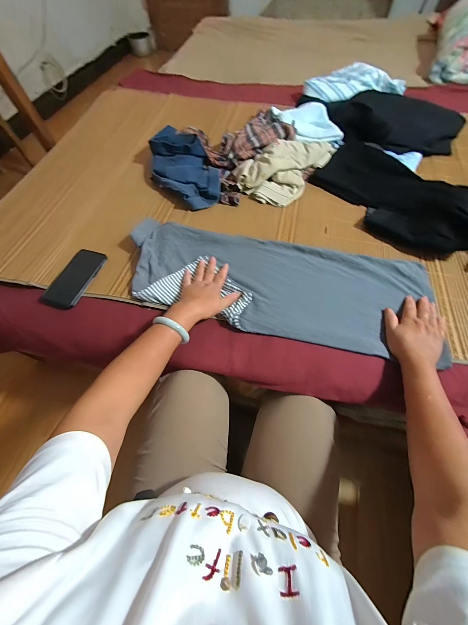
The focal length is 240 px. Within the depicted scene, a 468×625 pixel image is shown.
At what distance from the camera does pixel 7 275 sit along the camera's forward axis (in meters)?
0.581

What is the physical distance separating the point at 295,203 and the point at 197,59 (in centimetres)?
134.8

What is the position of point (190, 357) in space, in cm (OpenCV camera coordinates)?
(-8.8, 9.2, 49.6)

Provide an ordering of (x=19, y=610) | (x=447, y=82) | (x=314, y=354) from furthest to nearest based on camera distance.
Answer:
(x=447, y=82), (x=314, y=354), (x=19, y=610)

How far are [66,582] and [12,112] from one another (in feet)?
7.135

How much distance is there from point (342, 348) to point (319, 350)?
4.5cm

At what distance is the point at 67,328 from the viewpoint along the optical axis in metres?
0.536

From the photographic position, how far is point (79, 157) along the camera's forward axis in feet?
2.606

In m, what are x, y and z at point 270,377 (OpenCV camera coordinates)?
(0.072, 0.130, 0.482)

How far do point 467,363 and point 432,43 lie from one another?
167.3 cm

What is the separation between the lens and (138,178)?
764 millimetres

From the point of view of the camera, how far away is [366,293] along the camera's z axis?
0.543m

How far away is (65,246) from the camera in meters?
0.624

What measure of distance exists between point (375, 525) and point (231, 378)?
22.64 inches

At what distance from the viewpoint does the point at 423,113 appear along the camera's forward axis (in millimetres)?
850

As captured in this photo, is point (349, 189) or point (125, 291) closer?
point (125, 291)

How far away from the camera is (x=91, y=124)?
0.861 m

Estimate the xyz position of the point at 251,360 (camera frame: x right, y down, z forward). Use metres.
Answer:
(0.037, 0.098, 0.495)

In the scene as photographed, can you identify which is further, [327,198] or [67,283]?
[327,198]

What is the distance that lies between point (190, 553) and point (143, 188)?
2.703 ft

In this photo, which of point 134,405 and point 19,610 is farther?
point 134,405

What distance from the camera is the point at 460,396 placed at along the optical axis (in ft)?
1.447

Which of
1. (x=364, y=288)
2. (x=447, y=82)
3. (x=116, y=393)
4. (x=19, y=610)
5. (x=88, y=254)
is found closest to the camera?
(x=19, y=610)
